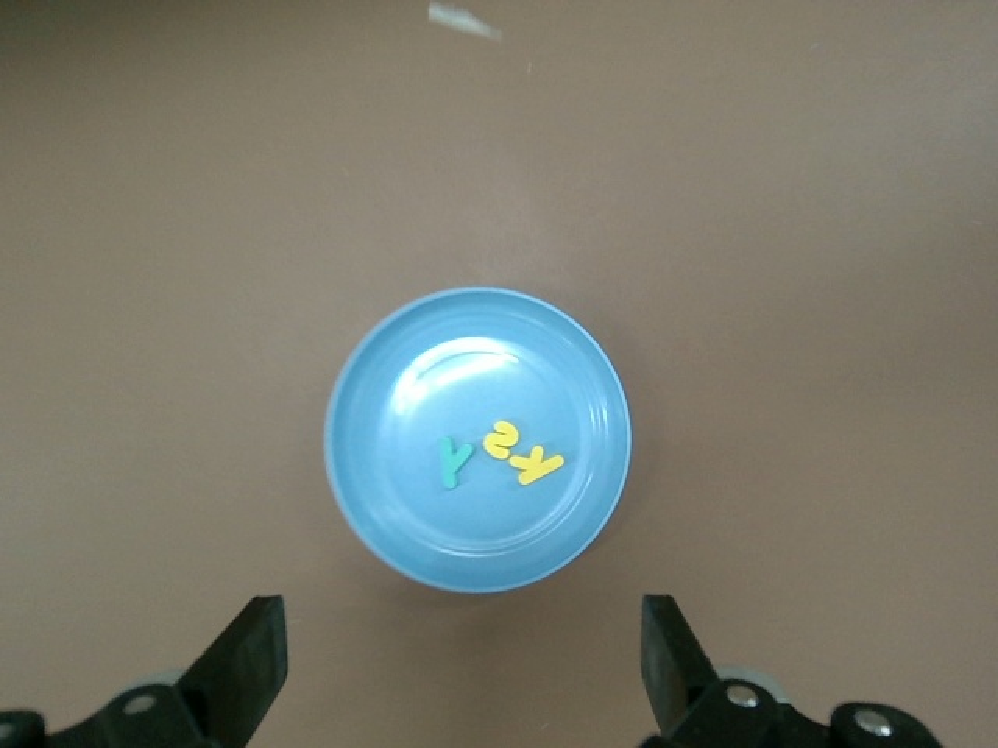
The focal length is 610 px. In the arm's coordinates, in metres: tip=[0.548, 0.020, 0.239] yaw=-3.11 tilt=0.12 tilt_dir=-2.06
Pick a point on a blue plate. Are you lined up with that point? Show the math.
Blue plate: at (390, 466)
Spot straight below the gripper: (468, 479)
Gap right in the image ~ -0.052 m
Gap up in the image ~ 0.010 m
Image right, in the arm's axes = (cos(yaw), sin(yaw)) = (cos(-3.11), sin(-3.11)) = (-1.000, -0.032)
Image up, in the arm's axes = (-sin(yaw), cos(yaw)) = (0.032, -1.000)
Move = gap right * image right + gap up * image up = -0.052 * (-1.000, -0.032) + 0.010 * (0.032, -1.000) = (0.052, -0.008) m
Goal = tip + move = (0.548, 0.020) + (0.052, -0.008) = (0.600, 0.012) m
Length of the move = sqrt(0.052**2 + (-0.008)**2) = 0.053 m
Lined up (within 0.02 m)? 0.053 >= 0.02, so no
